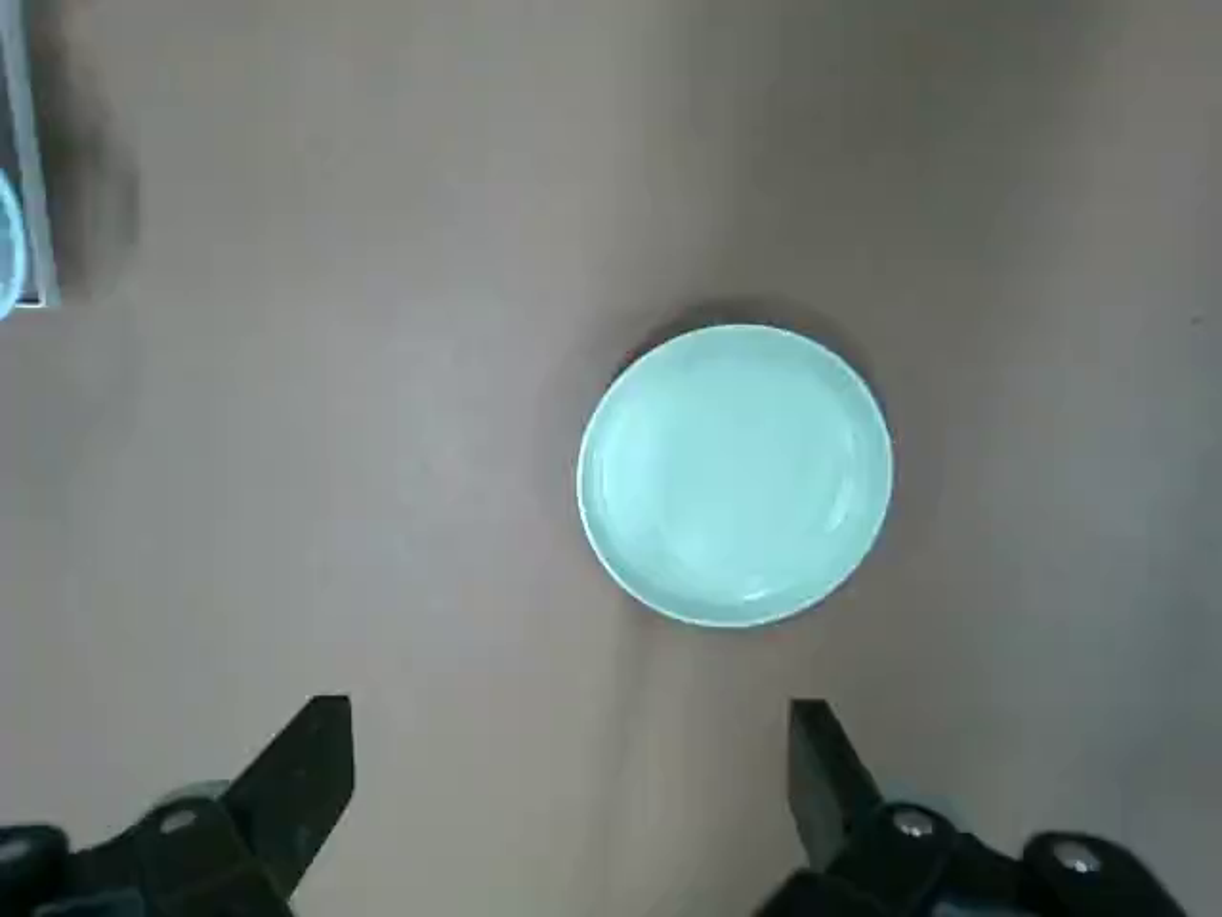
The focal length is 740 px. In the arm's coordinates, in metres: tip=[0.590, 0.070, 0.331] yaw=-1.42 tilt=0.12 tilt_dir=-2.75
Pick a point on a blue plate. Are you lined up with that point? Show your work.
Blue plate: at (736, 459)
Where the gripper would land: (595, 430)
Offset right in the image ≈ 0.091 m
Offset up in the image ≈ -0.024 m
Image right, in the arm's axes = (cos(yaw), sin(yaw)) = (cos(-1.42), sin(-1.42)) = (0.150, -0.989)
Image up, in the arm's axes = (-sin(yaw), cos(yaw)) = (0.989, 0.150)
Move = offset right × image right + offset up × image up = 0.091 × (0.150, -0.989) + (-0.024) × (0.989, 0.150) = (-0.010, -0.094) m
Goal = tip + move = (0.590, 0.070) + (-0.010, -0.094) = (0.580, -0.024) m
Length of the move = √((-0.010)² + (-0.094)²) = 0.095 m
Lined up (within 0.02 m)? 0.095 ≥ 0.02, so no
